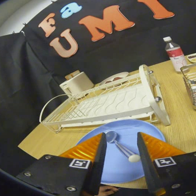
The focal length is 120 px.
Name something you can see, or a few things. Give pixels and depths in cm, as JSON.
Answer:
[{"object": "spoon", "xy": [120, 147], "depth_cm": 23.7}, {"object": "blue plate", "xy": [131, 129], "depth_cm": 28.2}]

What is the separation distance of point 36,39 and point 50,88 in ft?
1.990

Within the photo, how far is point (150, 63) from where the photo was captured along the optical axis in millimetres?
724

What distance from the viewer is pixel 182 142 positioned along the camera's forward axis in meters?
0.182

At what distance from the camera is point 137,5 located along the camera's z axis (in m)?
0.507

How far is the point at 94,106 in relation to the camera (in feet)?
1.752

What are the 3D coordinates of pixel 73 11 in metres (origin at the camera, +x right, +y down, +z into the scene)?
(-0.225, -0.747, 0.678)

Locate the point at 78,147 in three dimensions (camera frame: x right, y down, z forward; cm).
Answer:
(-2.1, 5.7, 11.1)

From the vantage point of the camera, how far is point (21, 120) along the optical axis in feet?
3.080

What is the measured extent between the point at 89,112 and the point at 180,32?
0.761m

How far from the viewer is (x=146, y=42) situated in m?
0.648

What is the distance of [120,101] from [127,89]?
79 mm

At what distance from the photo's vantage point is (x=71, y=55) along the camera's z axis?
926 mm

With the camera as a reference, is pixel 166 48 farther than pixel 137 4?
No

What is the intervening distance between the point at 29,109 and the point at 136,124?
3.491ft

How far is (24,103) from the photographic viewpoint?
3.260ft

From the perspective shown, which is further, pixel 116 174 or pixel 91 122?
pixel 91 122

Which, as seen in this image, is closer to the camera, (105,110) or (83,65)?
(105,110)
